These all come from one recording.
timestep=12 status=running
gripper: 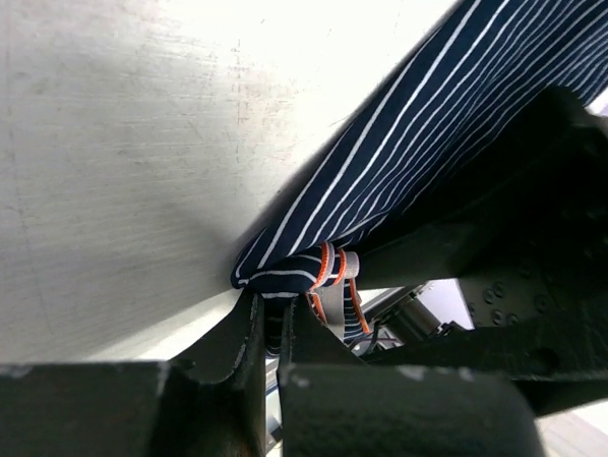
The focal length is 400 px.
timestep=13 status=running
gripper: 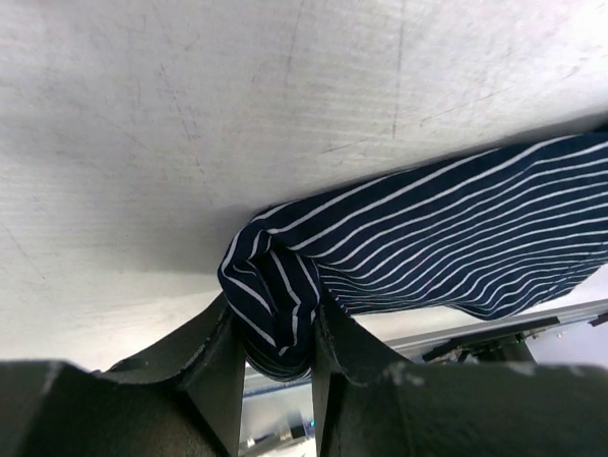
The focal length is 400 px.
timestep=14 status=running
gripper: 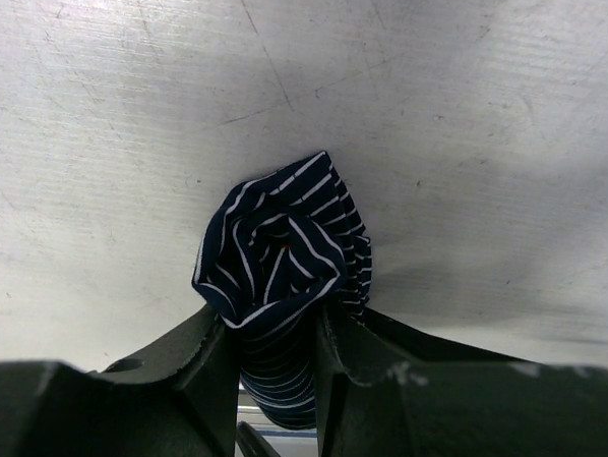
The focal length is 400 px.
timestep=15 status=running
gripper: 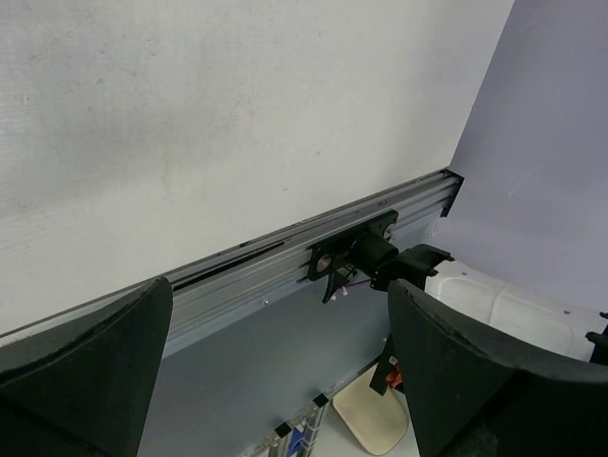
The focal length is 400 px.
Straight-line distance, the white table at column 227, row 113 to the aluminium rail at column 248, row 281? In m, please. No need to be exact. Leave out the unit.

0.23

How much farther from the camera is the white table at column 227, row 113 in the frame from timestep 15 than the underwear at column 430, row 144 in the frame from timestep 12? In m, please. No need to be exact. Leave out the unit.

0.22

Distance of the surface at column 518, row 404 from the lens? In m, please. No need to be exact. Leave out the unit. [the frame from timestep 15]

0.06

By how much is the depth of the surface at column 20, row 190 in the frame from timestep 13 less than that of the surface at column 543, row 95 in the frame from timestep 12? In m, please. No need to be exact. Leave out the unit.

0.06

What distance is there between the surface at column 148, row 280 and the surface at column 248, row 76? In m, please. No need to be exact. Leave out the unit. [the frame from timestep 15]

0.22

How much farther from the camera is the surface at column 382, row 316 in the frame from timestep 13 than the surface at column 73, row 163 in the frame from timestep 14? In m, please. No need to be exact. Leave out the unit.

0.14

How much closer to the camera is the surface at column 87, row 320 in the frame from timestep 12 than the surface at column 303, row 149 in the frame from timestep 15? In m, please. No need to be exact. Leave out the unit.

0.35

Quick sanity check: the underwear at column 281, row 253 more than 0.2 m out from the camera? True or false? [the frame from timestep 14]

False.

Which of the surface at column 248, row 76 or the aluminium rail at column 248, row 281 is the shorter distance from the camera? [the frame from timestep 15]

surface at column 248, row 76

